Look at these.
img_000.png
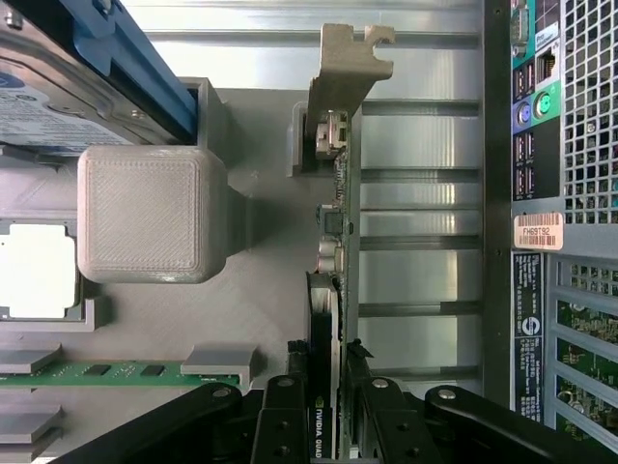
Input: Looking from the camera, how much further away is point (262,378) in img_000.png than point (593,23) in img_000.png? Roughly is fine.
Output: 67 mm
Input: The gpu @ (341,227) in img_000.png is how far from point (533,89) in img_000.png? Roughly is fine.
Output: 131 mm
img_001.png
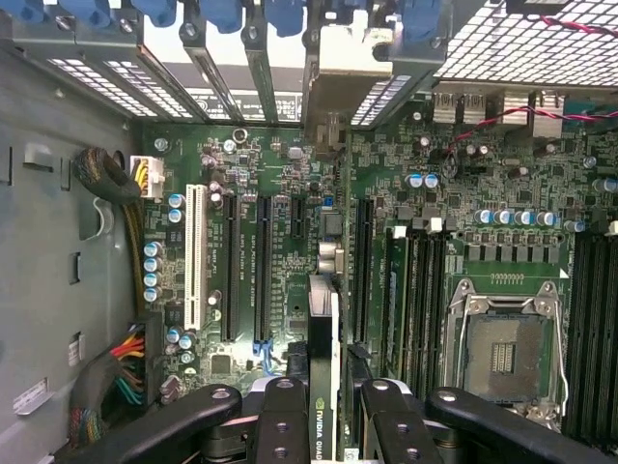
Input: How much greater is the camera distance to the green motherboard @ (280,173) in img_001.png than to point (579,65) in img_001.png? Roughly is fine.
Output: 59 mm
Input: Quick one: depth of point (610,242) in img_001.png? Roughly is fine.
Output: 237 mm
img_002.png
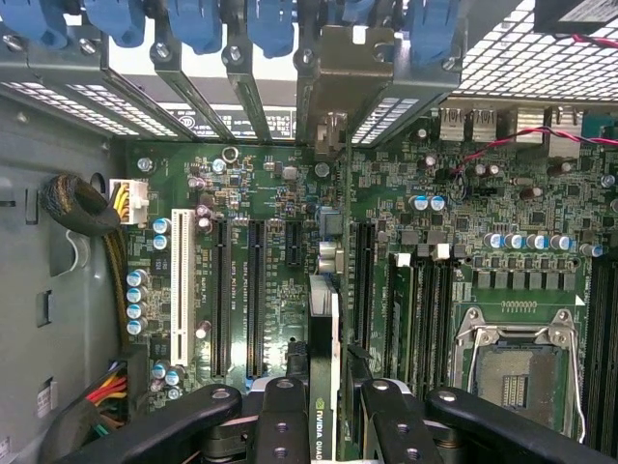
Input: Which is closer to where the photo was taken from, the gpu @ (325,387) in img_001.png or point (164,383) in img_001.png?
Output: The gpu @ (325,387) in img_001.png
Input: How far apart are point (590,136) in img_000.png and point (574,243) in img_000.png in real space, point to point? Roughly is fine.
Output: 45 mm
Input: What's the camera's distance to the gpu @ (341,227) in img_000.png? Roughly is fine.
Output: 144 mm
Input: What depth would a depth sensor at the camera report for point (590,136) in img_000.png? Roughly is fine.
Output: 155 mm
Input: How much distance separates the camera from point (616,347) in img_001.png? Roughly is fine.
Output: 248 mm
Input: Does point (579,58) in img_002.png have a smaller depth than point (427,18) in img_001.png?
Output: No
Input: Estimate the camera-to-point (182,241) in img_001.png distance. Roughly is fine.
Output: 232 mm
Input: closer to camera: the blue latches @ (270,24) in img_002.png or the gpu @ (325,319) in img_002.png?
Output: The blue latches
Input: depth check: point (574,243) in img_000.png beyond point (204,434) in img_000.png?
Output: Yes
